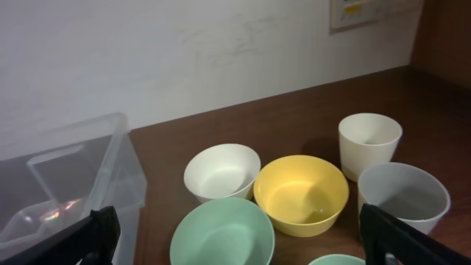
Prompt: Is the bowl at (302, 187) on the left or right of the gripper as seen in the photo?
Response: right

Prompt: Distance the end effector must still advance to draw level with the container at (71, 169)?
Response: around 0.275 m

Prompt: Which way is the container at (71, 169) from the fingertips, left or right, and how far?
Response: left 0.286 m

Prompt: How far back from the lens is the bowl at (302, 187)?
Response: around 0.361 m

